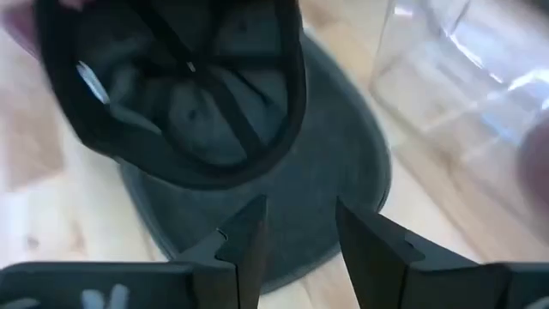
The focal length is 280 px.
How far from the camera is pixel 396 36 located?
0.947 feet

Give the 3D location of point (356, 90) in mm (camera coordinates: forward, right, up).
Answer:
(175, 51, 41)

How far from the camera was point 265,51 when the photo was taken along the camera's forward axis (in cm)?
22.6

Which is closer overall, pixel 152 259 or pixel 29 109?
pixel 152 259

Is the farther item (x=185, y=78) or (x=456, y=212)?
(x=185, y=78)

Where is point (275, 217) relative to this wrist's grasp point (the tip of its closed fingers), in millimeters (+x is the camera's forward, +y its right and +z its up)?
(91, -10, -26)

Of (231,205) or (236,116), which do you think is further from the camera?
(236,116)

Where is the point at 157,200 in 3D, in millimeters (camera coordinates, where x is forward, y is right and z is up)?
(190, -81, -30)

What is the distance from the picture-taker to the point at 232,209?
201mm

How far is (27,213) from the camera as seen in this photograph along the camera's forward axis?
0.22m

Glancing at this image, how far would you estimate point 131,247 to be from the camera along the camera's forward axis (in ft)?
0.66

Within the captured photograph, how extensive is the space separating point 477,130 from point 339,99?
0.14m

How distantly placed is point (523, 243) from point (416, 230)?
0.07m

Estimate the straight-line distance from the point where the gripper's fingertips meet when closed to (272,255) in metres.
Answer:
0.10

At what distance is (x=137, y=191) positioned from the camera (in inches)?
7.41

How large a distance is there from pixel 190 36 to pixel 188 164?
4.76 inches

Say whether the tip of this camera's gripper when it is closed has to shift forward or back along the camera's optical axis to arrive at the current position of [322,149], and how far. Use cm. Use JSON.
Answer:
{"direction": "forward", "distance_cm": 8.5}

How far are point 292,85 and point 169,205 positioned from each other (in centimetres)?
12.6

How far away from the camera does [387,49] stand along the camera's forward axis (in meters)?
0.28

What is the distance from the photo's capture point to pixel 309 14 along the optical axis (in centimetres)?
30.7

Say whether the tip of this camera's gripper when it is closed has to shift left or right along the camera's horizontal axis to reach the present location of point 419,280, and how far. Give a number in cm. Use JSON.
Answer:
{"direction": "right", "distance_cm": 1.8}

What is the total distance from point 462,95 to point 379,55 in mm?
85

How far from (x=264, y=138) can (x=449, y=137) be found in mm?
157

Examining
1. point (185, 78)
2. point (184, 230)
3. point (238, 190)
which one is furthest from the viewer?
point (185, 78)

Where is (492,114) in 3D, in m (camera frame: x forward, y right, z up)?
(0.243, 0.192, 0.036)

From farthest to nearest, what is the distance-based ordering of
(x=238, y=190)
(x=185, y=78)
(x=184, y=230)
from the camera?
1. (x=185, y=78)
2. (x=238, y=190)
3. (x=184, y=230)

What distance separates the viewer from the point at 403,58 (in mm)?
275
